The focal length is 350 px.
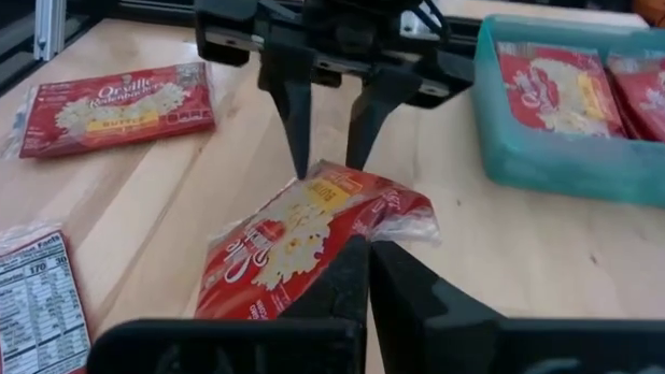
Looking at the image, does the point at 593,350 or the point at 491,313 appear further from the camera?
the point at 491,313

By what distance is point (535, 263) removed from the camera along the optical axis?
248 millimetres

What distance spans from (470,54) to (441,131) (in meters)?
0.14

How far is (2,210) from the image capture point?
259 millimetres

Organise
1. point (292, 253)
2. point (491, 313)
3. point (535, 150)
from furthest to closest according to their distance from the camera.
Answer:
point (535, 150), point (292, 253), point (491, 313)

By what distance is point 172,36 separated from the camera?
43.3cm

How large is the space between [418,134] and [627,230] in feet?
0.59

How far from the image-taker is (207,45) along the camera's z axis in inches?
8.74

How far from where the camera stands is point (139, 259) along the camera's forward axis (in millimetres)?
238

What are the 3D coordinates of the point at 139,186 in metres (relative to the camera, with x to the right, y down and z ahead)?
(-0.157, 0.000, 0.279)

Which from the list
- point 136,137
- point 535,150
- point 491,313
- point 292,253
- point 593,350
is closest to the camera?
point 593,350

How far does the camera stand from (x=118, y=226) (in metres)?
0.25

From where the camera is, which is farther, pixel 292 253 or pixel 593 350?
pixel 292 253

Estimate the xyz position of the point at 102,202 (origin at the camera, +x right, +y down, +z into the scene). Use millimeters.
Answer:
(-180, 12, 268)

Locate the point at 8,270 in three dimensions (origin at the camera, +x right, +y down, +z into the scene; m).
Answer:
(-0.208, 0.053, 0.218)

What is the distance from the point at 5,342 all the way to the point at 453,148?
1.121 feet

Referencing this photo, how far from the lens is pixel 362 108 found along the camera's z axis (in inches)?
9.08

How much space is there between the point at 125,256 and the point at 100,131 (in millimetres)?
131

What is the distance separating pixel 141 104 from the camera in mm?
326

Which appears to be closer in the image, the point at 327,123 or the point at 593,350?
the point at 593,350

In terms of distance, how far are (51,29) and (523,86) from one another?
1.668ft

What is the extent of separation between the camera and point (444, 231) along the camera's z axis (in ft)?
0.86

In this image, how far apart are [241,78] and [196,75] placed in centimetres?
4.7
